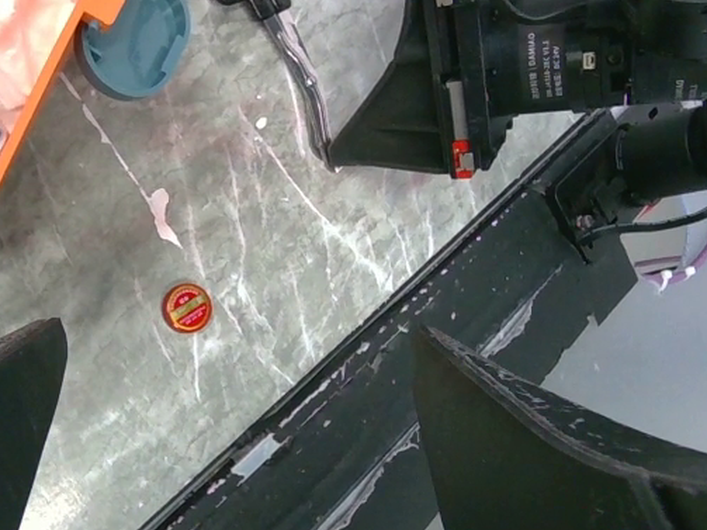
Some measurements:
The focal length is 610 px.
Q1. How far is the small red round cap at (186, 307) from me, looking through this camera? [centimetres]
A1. ~30.8 cm

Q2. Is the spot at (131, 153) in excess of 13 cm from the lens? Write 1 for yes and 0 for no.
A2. 1

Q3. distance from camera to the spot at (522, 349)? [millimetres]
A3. ~447 mm

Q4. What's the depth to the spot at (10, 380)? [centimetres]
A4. ~10.8 cm

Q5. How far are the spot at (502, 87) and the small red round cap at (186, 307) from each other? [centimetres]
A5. ~18.6 cm

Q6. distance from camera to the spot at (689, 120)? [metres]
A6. ~0.471 m

